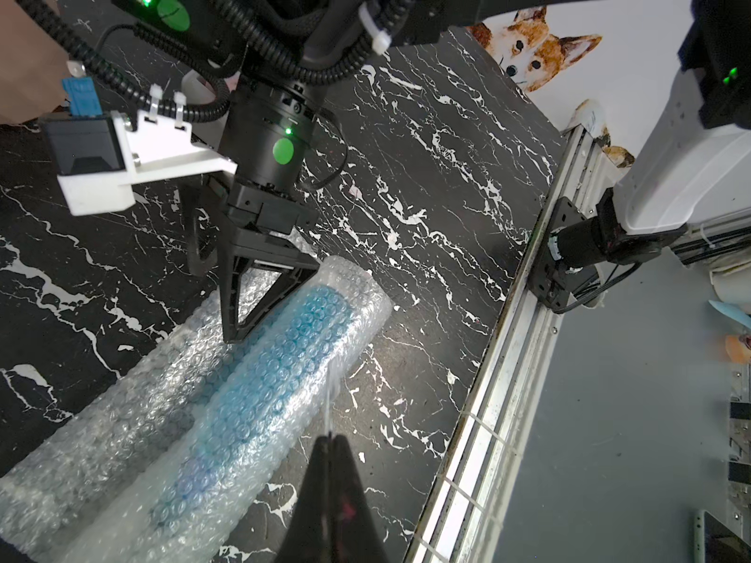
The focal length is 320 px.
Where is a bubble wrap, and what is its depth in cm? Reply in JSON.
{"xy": [175, 514], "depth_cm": 21.0}
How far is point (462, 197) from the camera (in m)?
0.454
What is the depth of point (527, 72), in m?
0.607
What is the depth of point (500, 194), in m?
0.487
